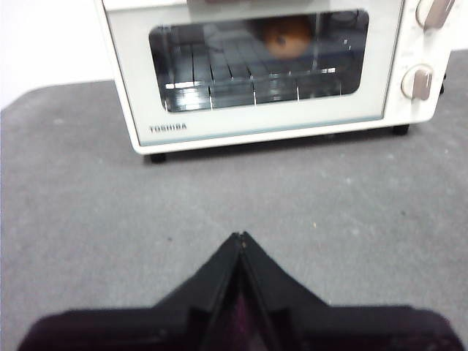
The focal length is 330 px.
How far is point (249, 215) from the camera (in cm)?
32.5
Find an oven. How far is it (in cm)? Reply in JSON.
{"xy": [256, 118], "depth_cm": 38.7}
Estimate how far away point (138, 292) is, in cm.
25.9
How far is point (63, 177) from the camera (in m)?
0.406
